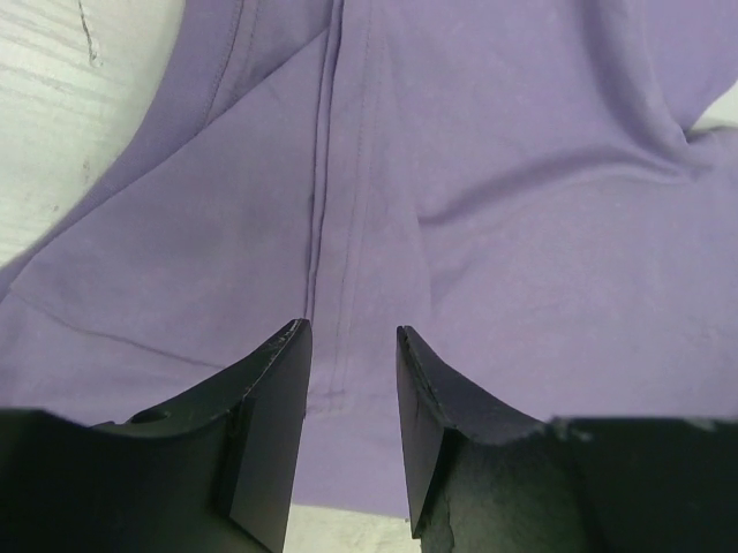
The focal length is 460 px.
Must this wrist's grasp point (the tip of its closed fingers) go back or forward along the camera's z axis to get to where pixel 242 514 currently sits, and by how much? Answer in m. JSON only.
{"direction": "back", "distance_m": 0.074}

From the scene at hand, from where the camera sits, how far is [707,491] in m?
0.03

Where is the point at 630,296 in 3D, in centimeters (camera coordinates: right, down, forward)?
(18.3, 1.0, 31.3)

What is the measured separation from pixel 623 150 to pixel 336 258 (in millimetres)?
177

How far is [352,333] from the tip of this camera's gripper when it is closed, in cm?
8.3

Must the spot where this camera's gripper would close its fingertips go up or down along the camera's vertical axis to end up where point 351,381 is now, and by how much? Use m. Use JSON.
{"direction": "down", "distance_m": 0.037}

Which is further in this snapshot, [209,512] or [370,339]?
[370,339]

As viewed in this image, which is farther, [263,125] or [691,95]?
[691,95]

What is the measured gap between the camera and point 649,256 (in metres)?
0.30

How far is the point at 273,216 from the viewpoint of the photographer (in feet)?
0.63

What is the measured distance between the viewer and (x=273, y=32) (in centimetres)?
16.6

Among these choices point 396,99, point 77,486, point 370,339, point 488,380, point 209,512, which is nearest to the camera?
point 77,486

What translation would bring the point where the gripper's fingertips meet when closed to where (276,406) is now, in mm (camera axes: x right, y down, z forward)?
(-15, 10, -49)

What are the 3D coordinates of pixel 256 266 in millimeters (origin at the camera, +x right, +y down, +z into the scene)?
(-48, -7, 199)

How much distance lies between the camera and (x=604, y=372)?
337 millimetres

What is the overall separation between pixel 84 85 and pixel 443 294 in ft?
0.60

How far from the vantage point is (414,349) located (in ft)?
0.38

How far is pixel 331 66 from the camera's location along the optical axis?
0.586ft

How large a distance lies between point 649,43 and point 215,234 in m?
0.24

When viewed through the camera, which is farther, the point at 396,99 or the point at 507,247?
the point at 507,247

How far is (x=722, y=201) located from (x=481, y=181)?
208mm

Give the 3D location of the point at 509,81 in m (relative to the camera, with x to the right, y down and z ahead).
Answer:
(0.067, -0.094, 0.212)

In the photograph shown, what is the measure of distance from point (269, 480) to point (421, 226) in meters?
0.15

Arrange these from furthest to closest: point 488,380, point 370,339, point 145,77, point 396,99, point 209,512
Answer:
point 488,380, point 370,339, point 396,99, point 145,77, point 209,512

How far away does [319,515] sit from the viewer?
0.28 metres

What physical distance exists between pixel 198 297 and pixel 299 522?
165 mm

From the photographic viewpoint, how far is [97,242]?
168mm
